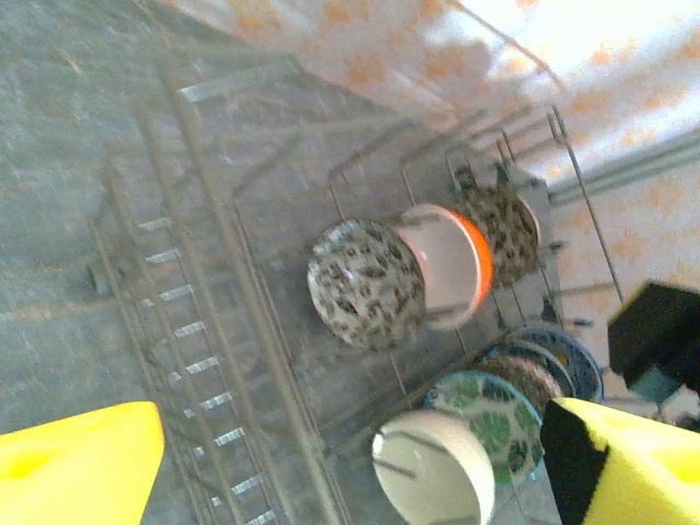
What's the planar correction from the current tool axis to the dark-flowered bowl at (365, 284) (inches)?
right by 0.6 in, down by 4.9 in

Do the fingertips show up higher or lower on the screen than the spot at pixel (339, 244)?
lower

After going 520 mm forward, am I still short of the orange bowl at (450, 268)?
no

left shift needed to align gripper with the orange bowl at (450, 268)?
no

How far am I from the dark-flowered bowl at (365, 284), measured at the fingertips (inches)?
12.4 in

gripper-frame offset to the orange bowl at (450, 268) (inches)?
right by 3.6 in, down by 4.2 in, forward by 11.4 in

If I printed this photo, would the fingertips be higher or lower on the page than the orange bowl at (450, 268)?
lower

